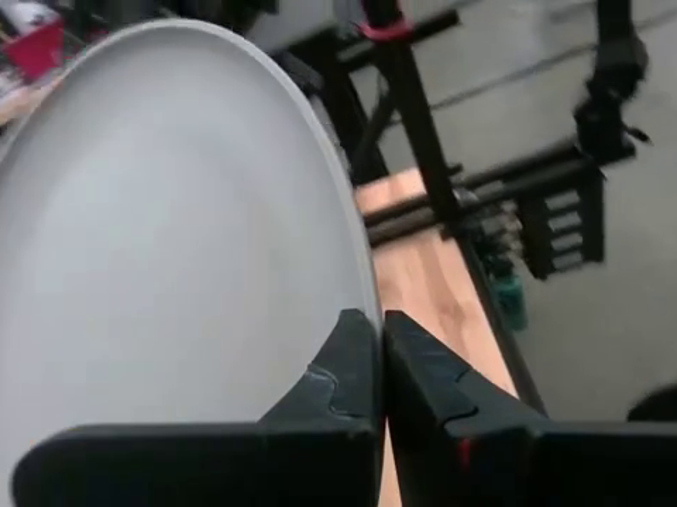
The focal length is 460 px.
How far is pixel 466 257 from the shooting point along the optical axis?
666 mm

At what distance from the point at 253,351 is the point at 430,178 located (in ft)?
1.865

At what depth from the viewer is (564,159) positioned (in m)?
0.711

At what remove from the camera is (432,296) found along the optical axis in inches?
25.05

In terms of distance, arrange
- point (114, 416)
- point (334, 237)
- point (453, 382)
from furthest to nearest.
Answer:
point (114, 416) > point (334, 237) > point (453, 382)

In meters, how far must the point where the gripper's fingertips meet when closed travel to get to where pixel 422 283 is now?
0.564

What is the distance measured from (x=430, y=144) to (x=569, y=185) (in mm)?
235

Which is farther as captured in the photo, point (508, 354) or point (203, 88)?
point (508, 354)

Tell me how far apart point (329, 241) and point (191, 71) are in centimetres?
8.1

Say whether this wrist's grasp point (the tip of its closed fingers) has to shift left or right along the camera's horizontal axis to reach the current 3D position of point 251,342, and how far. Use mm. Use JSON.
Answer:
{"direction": "left", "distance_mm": 36}

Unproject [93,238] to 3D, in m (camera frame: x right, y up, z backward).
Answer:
(-0.093, 0.006, -0.172)

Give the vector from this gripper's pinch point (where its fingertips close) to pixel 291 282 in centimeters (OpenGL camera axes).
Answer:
(-2.3, 1.2, -2.0)

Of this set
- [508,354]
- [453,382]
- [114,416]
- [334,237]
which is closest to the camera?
[453,382]

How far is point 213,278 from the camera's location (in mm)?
146

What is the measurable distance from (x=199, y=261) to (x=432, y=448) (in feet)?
0.346

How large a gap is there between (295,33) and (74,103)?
104.7 centimetres

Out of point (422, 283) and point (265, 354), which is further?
point (422, 283)

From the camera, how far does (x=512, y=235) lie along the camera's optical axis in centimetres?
75.7

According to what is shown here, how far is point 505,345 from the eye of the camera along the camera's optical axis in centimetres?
53.8

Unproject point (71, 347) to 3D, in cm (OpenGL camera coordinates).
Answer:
(-10.1, -3.5, -17.0)

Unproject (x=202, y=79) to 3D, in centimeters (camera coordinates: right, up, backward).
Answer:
(-4.5, 5.7, -14.9)

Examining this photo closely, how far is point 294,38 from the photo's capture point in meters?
1.076

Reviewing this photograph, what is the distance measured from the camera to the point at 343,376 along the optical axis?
72 millimetres

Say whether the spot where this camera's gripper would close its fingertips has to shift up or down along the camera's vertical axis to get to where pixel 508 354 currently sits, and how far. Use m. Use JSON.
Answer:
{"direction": "down", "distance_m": 0.097}

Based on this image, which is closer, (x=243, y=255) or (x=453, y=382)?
(x=453, y=382)

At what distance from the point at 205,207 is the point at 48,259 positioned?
0.268 feet

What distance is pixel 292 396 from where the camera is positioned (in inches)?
2.60
